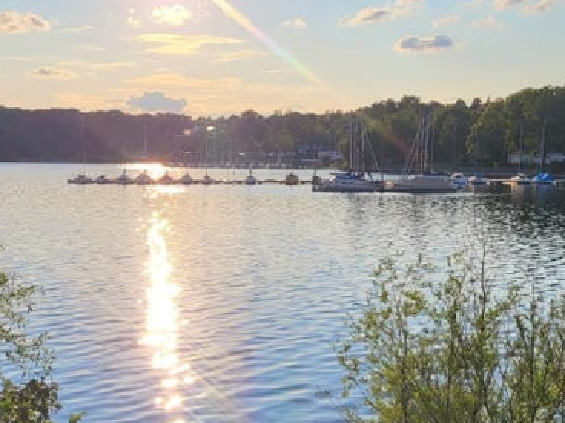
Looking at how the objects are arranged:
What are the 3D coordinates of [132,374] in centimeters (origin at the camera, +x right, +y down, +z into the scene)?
(-463, 508, 2520)

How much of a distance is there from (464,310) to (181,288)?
96.6ft

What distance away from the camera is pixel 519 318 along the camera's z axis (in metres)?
12.4

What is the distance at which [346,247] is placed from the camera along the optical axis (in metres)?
61.4

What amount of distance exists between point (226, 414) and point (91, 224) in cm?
5820

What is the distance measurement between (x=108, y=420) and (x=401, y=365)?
32.6 feet

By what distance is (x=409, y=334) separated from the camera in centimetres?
1432

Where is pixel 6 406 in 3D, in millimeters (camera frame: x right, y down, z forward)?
(-4099, 2924, 11903)

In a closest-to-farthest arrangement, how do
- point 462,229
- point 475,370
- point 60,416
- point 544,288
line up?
1. point 475,370
2. point 60,416
3. point 544,288
4. point 462,229

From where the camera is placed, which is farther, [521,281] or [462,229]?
[462,229]

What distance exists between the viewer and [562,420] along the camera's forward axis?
13.1 meters

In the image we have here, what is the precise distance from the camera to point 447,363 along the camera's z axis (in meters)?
13.2

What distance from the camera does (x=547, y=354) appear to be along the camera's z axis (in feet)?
42.1

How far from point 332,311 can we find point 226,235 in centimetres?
3542

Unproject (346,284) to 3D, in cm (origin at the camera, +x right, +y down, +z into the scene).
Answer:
(327, 381, 4360)

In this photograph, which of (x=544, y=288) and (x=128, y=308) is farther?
(x=544, y=288)

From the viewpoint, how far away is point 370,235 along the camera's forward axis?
71.2 m

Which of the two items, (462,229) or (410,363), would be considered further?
(462,229)

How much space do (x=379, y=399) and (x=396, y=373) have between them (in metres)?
1.21

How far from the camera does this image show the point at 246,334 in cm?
3110

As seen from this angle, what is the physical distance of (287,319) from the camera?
3393 cm

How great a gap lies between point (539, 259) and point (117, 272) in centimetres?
2694

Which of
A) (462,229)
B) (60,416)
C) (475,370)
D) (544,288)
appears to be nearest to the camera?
(475,370)
